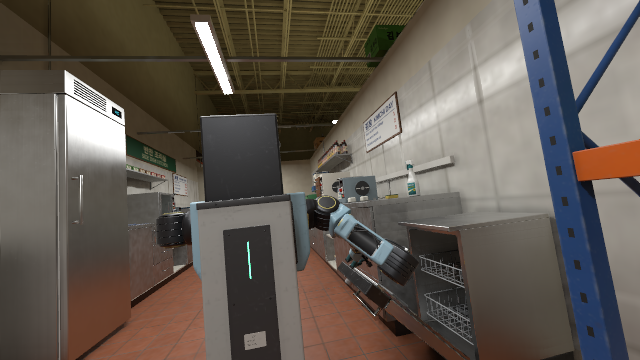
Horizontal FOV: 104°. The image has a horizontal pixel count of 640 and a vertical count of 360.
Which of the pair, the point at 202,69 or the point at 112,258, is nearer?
the point at 112,258

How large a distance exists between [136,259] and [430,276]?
289.7 cm

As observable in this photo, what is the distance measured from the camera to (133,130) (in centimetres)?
419.5

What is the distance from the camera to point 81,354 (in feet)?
5.57

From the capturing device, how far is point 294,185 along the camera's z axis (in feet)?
26.55

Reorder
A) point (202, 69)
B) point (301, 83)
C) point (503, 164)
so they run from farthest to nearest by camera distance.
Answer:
point (301, 83) → point (202, 69) → point (503, 164)

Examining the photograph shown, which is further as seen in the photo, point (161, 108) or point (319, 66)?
point (319, 66)

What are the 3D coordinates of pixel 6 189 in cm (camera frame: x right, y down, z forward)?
(-202.8, 6.1, 163.6)

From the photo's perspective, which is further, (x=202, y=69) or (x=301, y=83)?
(x=301, y=83)

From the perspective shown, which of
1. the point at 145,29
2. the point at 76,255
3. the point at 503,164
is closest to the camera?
the point at 503,164

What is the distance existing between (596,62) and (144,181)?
17.673ft

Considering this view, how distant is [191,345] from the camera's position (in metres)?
1.75

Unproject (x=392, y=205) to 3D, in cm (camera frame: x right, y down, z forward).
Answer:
(48.2, 17.0, 168.2)

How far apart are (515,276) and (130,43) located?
5926mm

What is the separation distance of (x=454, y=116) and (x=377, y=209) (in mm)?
857

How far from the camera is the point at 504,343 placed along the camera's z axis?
108.4cm

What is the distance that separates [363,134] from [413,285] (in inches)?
88.48

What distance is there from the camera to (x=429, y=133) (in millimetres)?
2057

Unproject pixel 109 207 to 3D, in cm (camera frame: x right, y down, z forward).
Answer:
(-176.3, 23.0, 211.8)

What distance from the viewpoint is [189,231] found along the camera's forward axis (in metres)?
0.73

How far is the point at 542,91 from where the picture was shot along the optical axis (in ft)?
2.09

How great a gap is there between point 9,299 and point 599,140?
3227 mm

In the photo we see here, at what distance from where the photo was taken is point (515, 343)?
1.09m
